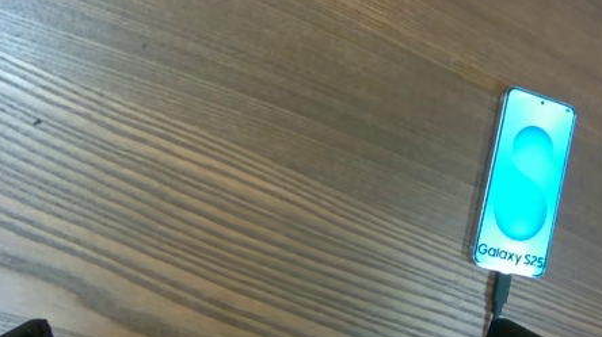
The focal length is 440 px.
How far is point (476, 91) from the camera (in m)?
0.35
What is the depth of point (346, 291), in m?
0.32
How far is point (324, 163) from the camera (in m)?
0.32
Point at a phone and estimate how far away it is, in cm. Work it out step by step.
Pixel: (537, 119)
Edge pixels: (506, 273), (541, 96)
Apparent size = sqrt((541 - 506)**2 + (273 - 96)**2) = 180 px
Physical size ~ 14.6 cm
Distance = focal length * physical size / apparent size = 440 * 14.6 / 180 = 35.7 cm
